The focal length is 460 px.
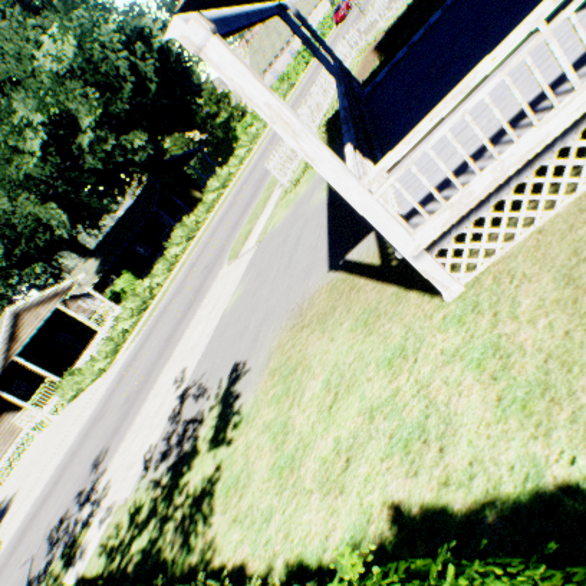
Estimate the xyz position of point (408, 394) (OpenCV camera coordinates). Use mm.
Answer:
(1481, 1301, 5602)

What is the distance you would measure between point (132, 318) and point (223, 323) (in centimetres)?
1815

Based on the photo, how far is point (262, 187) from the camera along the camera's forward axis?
88.7 feet

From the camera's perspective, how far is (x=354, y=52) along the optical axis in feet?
100

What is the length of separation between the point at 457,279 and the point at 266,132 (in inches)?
1705

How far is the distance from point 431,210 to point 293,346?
4.39 metres

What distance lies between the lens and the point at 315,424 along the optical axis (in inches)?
272

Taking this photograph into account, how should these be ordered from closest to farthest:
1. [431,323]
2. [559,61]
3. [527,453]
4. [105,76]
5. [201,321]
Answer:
[527,453], [559,61], [431,323], [201,321], [105,76]

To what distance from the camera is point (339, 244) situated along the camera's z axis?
11083mm

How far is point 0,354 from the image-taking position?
111 ft

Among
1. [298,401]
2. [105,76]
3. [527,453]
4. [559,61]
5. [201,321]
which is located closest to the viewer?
[527,453]

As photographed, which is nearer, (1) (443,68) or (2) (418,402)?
(2) (418,402)

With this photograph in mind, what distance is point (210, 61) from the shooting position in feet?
16.3

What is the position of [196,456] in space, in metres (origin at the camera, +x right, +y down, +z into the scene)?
(-2.02, 3.53, 9.93)

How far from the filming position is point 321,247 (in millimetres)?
12058

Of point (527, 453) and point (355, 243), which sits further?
point (355, 243)

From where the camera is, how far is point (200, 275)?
24.7 meters

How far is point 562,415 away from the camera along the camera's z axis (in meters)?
3.72

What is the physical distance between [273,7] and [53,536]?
1673cm

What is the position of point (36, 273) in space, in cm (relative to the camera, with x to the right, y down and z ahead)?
(-2997, -184, 6011)

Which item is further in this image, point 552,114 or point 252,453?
point 252,453

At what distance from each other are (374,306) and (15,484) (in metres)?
31.6

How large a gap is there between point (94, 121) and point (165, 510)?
3258 centimetres
